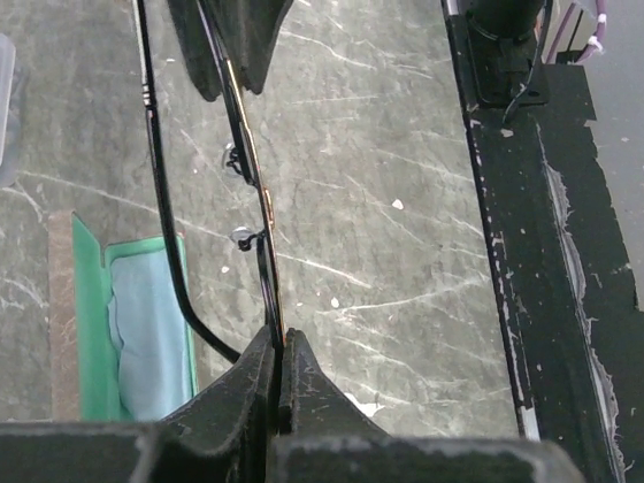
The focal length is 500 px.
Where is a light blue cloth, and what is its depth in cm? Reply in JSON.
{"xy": [148, 327], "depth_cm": 38.9}
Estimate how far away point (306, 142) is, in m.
0.456
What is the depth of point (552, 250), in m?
0.425
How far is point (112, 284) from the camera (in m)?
0.394
